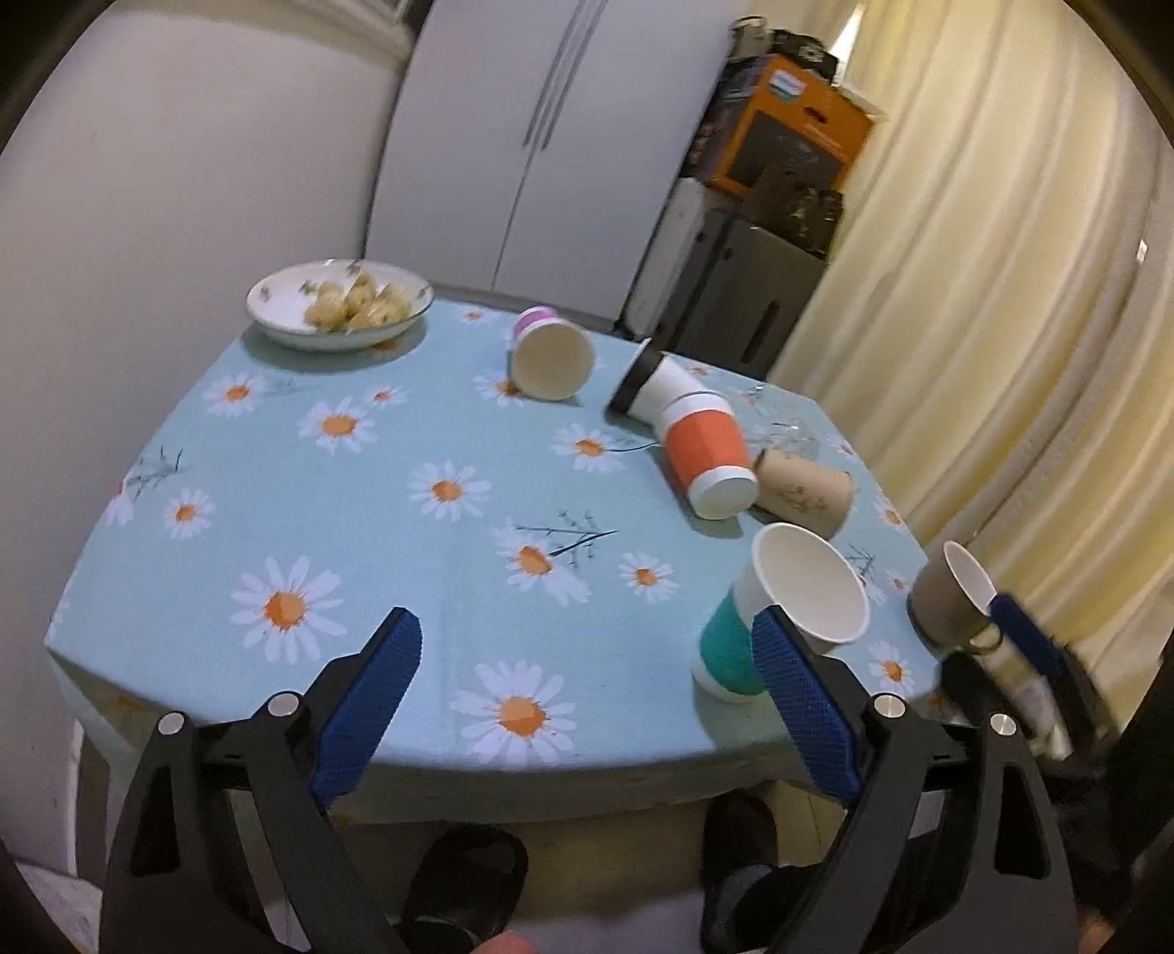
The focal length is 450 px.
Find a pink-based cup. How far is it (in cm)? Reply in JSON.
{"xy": [552, 352], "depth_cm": 38.6}
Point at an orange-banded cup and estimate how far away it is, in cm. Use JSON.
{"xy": [698, 432], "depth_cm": 35.2}
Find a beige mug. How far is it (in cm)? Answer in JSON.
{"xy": [952, 594], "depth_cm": 30.9}
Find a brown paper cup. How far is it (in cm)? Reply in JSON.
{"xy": [813, 494], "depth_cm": 35.8}
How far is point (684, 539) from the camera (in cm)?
33.5
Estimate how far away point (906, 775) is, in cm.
5.0
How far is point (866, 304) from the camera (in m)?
1.036
